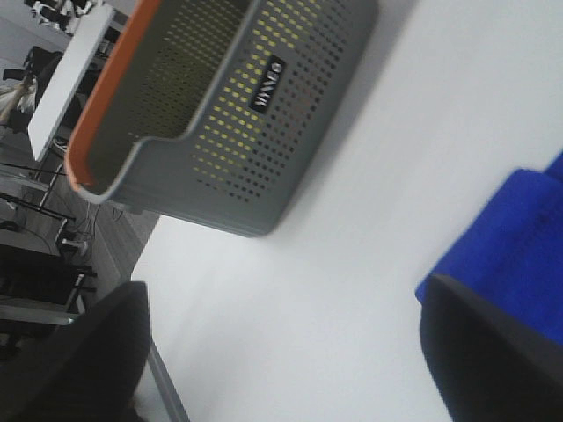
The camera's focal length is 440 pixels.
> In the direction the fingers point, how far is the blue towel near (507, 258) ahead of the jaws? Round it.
around 5in
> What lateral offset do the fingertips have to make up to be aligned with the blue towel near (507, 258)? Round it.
6in right
